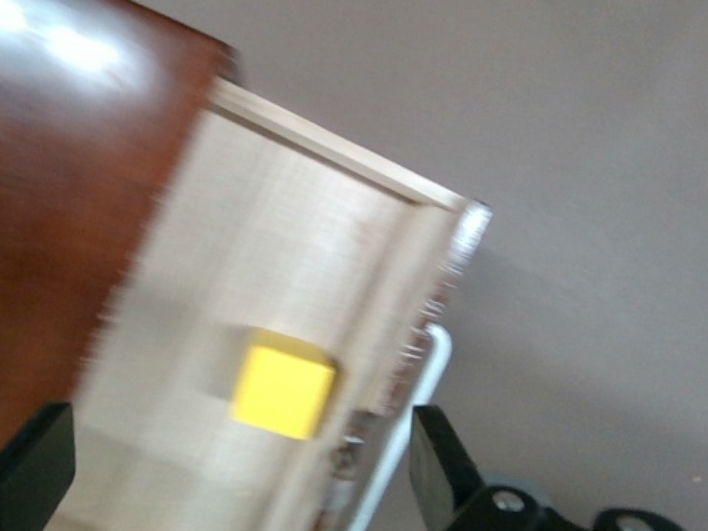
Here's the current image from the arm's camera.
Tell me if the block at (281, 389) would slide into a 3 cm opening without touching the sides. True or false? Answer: false
